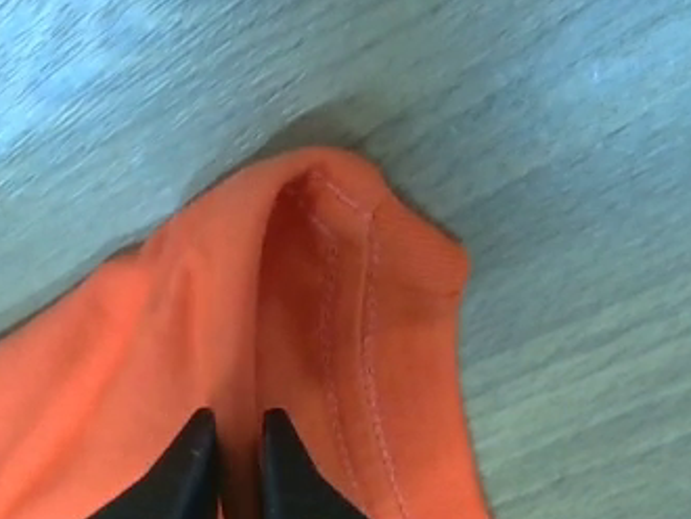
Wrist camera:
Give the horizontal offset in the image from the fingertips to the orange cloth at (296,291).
11 millimeters right.
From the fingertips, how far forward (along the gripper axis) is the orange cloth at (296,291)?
23 millimeters.
